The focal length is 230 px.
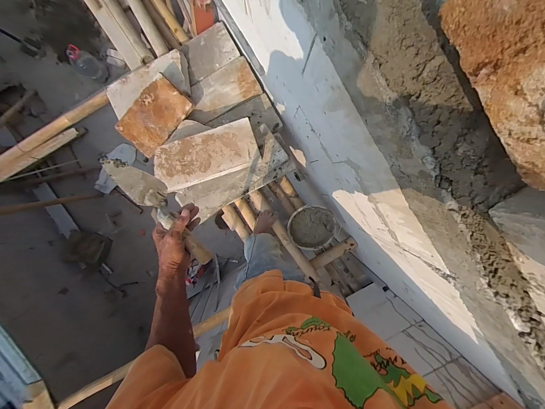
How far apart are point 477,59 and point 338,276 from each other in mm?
1406

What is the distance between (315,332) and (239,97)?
4.017 feet

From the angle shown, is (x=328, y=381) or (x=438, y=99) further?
(x=438, y=99)

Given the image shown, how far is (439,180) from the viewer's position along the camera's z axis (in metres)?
0.390

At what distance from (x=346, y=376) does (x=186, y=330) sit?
1.042ft

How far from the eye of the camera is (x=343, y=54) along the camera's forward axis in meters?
0.421

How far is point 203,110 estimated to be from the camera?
1.261m

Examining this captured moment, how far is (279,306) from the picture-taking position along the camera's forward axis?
44.8 centimetres

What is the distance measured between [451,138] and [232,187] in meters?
0.979

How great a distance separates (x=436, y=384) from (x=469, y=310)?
41.7cm

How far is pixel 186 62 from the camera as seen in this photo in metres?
1.238

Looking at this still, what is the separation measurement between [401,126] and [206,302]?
2743mm

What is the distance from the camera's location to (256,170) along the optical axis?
1.178m

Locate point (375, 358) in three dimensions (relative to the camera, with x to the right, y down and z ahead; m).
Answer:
(0.134, 0.200, 0.303)

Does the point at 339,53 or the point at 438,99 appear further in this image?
the point at 339,53

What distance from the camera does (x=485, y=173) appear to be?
0.350 m

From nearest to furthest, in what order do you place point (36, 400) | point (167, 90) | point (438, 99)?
1. point (438, 99)
2. point (167, 90)
3. point (36, 400)

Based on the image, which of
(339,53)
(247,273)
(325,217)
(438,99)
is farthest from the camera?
(325,217)

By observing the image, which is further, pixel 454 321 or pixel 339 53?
pixel 454 321

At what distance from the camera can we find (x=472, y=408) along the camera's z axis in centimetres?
67.1

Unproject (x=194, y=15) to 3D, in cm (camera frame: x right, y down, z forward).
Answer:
(-41.2, -99.2, 122.8)

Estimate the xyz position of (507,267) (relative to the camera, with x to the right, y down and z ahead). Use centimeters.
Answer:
(38.0, 10.1, 37.8)

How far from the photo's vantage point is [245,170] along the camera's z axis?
118.0 centimetres
